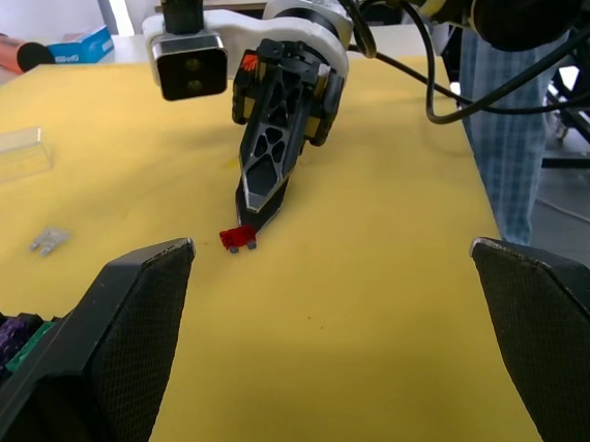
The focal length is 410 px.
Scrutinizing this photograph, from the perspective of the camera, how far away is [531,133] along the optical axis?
91.4 cm

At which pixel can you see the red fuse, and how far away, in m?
[236,238], 0.222 m

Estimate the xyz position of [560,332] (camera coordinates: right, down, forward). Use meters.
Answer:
(0.046, 0.019, 0.070)

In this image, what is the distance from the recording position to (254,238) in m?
0.223

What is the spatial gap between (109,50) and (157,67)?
19.85 inches

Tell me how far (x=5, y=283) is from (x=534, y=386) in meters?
0.241

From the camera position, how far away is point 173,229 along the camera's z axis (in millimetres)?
240

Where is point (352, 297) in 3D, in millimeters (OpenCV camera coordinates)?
(26, 35, 188)

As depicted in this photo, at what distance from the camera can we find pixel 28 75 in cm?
51.4

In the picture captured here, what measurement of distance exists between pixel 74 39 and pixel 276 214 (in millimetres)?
534

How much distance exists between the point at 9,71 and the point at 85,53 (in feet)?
0.382

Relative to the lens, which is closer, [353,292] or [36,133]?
[353,292]

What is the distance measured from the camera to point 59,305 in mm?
199

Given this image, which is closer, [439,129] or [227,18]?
[227,18]

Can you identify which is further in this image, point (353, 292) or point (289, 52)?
point (289, 52)

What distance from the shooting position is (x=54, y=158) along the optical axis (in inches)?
12.73

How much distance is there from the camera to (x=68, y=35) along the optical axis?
60.7 cm

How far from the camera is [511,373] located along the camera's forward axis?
0.278 ft
